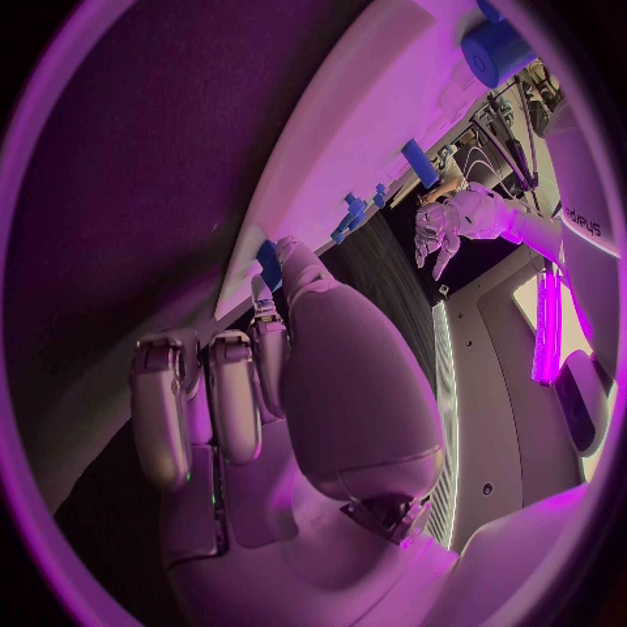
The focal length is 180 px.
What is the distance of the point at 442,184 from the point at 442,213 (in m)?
1.475

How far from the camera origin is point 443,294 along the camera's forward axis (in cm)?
241.8

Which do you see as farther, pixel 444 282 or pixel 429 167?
pixel 444 282

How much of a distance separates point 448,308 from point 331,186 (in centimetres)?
313.3

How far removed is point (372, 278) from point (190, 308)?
1.399 m

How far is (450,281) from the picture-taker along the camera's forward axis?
230.6 cm

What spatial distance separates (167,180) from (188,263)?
0.046 m

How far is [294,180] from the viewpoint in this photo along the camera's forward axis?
0.070 meters

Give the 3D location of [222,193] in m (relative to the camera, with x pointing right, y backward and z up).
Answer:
(-0.037, -0.063, 0.041)

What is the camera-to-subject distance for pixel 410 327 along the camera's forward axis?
1628mm

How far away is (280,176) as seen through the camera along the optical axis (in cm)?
6.9

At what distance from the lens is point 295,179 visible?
0.228ft

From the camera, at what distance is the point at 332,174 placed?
0.270 feet

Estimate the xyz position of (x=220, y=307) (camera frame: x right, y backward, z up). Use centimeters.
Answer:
(-8.3, -15.2, 0.4)

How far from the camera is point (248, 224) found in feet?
0.287

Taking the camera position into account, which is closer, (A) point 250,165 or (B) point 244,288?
(A) point 250,165

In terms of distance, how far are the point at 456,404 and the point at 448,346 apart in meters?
0.763

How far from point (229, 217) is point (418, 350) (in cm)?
192.7

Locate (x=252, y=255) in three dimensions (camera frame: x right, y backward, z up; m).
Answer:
(-0.041, -0.120, 0.033)

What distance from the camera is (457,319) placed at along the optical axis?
2.011 metres

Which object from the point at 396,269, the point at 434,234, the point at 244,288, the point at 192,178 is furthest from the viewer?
the point at 396,269

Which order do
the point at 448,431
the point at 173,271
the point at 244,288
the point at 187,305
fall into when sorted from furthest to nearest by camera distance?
the point at 448,431 > the point at 244,288 > the point at 187,305 > the point at 173,271

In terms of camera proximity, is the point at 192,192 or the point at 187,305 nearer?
the point at 192,192
